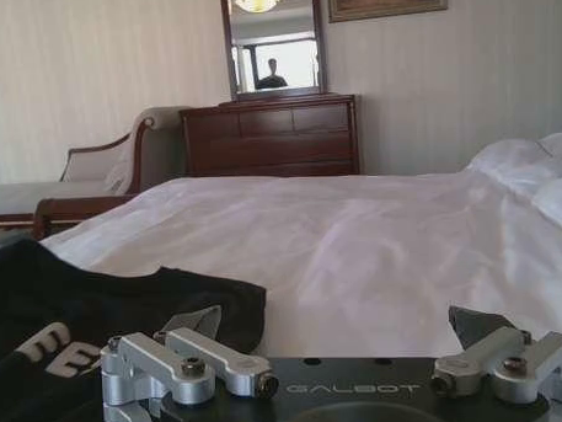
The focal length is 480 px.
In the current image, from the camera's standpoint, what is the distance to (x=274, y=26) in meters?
3.35

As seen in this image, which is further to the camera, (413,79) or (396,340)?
(413,79)

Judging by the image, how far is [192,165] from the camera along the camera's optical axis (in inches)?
128.45

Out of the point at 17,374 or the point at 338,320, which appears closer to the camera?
the point at 17,374

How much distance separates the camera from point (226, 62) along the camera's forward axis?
3.52m

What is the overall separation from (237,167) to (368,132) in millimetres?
971

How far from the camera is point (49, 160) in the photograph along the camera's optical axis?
4.04 metres

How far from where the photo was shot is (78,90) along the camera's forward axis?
384.2 centimetres

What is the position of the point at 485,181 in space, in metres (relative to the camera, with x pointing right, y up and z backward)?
(0.523, 0.076, -1.201)

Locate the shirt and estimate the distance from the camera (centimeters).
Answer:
[37, 337], 52.8 centimeters

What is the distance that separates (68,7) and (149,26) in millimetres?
662

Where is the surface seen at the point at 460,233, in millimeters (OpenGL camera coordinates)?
(304, -37, -798)

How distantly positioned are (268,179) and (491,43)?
7.632 ft

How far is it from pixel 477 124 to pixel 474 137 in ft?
0.28

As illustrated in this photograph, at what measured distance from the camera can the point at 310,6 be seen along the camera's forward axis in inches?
128.51

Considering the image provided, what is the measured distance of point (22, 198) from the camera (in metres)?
3.35

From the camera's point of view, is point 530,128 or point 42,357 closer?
point 42,357

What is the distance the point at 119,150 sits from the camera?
371.0 cm
